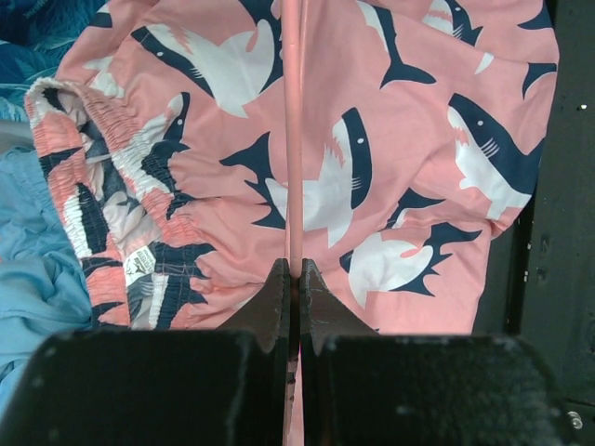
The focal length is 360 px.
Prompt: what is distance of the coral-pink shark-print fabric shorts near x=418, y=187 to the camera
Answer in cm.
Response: About 28.0 cm.

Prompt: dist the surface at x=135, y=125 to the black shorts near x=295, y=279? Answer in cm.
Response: Not in the image.

